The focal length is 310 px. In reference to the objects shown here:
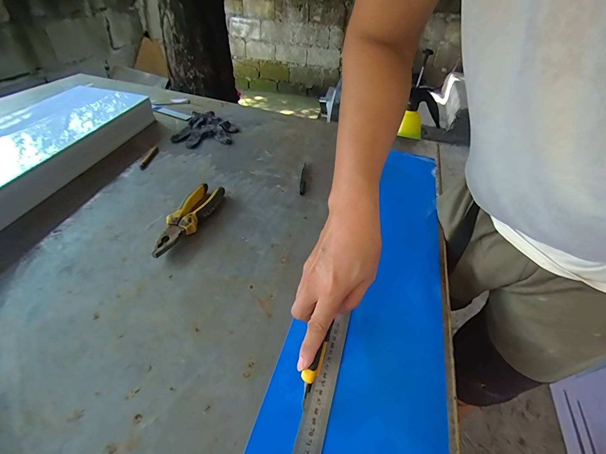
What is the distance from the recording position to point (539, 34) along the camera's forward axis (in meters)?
0.20

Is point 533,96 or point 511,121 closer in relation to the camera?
point 533,96

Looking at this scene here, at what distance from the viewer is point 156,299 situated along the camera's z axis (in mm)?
424

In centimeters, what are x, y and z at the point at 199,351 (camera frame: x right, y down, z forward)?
(-12.7, 15.3, 37.4)

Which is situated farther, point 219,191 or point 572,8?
point 219,191

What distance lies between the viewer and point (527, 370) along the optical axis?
46.3cm

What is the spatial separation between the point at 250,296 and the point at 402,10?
390mm

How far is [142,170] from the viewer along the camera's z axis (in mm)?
648

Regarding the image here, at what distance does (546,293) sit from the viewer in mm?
428

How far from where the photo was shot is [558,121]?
224mm

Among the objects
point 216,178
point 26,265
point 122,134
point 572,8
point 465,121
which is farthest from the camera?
point 465,121

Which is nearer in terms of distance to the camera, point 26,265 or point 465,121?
point 26,265

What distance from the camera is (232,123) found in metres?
0.84

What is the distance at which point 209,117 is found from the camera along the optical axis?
84.6cm

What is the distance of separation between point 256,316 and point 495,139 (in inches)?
13.66

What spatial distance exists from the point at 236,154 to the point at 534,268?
0.61 metres

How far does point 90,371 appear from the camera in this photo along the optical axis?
347mm

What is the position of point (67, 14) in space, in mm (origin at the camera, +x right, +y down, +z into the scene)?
(-1243, -1122, 1605)

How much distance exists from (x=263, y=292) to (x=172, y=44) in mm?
1692

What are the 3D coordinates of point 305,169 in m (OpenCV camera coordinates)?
(0.004, -0.132, 0.700)

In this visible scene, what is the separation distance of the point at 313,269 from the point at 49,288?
37.5 cm

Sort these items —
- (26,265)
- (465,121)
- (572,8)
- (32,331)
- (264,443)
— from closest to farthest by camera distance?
(572,8)
(264,443)
(32,331)
(26,265)
(465,121)

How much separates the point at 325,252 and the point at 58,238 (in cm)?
44.1
